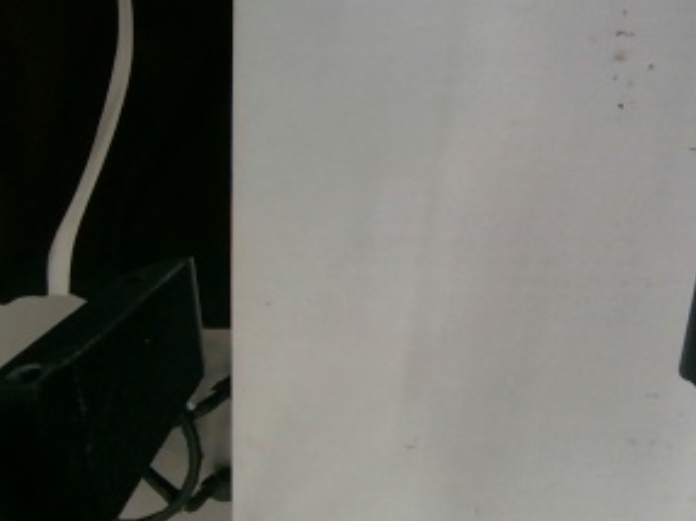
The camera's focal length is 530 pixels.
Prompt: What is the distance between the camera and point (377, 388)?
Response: approximately 11.1 inches

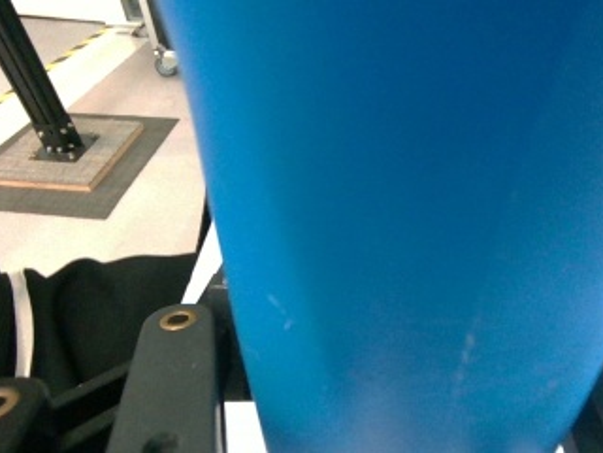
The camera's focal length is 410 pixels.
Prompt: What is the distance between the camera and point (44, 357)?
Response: approximately 12.2 inches

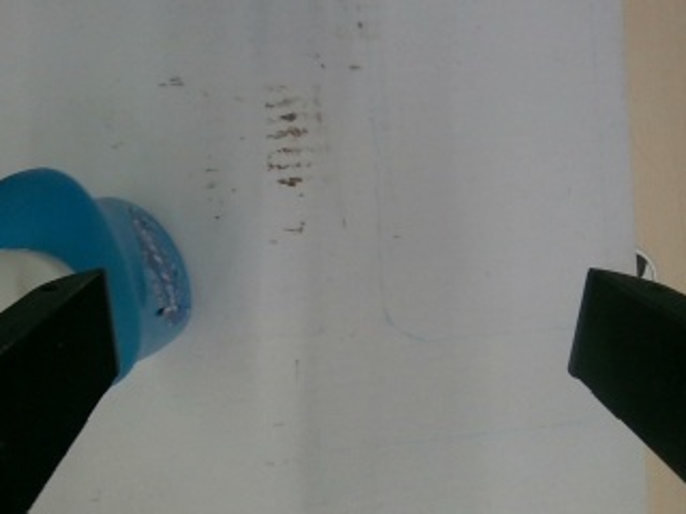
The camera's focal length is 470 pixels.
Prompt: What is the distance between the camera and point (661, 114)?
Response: approximately 15.2 inches

